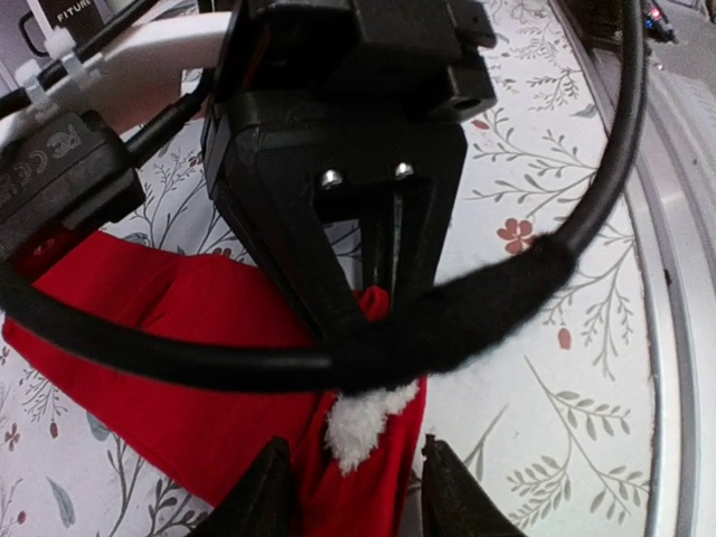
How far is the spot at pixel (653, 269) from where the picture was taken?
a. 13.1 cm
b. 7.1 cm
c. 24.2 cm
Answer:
a
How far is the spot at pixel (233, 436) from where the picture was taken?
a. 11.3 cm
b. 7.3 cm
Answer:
a
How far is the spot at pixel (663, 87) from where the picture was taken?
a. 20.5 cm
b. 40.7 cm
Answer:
a
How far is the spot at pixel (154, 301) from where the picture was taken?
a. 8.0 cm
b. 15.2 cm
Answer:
b
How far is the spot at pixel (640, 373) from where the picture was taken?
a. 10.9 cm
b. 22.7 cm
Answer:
a
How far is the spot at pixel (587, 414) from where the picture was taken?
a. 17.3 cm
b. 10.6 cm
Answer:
b
